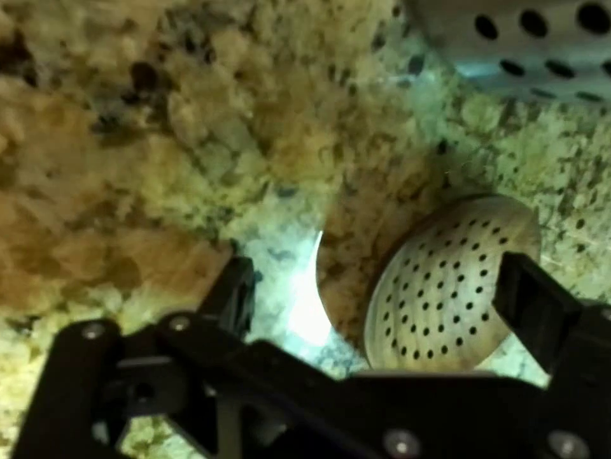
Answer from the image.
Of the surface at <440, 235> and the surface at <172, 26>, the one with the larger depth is the surface at <440, 235>.
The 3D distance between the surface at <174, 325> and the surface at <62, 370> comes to 1.0 inches.
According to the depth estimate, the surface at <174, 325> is 4.3 inches from the camera.
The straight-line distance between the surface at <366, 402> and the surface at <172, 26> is 4.0 inches.
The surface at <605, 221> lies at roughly 8.7 inches from the camera.
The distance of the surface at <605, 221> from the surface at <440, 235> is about 4.3 inches.
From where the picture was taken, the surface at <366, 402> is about 3.1 inches away.
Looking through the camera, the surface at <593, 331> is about 4.1 inches away.
